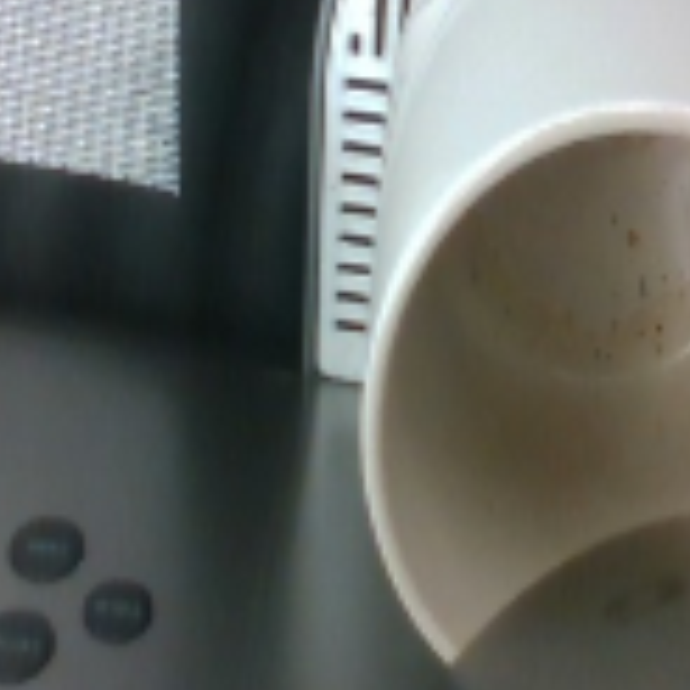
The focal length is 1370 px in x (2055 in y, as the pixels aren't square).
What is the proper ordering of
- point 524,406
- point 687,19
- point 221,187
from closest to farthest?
point 687,19
point 524,406
point 221,187

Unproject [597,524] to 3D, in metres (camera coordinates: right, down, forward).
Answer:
(0.057, 0.027, 0.307)

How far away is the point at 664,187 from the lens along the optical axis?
0.32 meters

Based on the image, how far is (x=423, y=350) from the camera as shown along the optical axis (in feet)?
0.95

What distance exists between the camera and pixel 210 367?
1.189 ft

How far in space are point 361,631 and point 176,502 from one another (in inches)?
2.05

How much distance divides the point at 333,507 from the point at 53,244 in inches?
3.93

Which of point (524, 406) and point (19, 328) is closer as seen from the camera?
point (524, 406)

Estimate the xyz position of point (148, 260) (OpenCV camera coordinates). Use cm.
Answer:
(-5.3, -1.5, 37.3)

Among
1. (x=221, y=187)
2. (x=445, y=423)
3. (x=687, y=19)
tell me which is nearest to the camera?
(x=687, y=19)

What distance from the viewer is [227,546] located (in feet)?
1.04

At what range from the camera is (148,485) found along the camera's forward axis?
0.33 metres

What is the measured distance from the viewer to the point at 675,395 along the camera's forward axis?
1.060 feet

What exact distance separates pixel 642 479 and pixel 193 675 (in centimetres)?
10.6

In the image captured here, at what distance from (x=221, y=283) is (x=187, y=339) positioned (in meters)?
0.01

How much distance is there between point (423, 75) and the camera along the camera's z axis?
0.28 m

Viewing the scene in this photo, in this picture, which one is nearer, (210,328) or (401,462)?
(401,462)

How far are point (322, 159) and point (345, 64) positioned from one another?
21mm

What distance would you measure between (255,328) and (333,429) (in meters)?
0.04

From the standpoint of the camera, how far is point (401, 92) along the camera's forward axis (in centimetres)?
30.0

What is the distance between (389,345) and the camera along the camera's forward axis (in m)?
0.25

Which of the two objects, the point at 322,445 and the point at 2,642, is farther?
the point at 322,445

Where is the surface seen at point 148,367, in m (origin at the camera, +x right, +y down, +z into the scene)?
(-0.051, 0.004, 0.361)
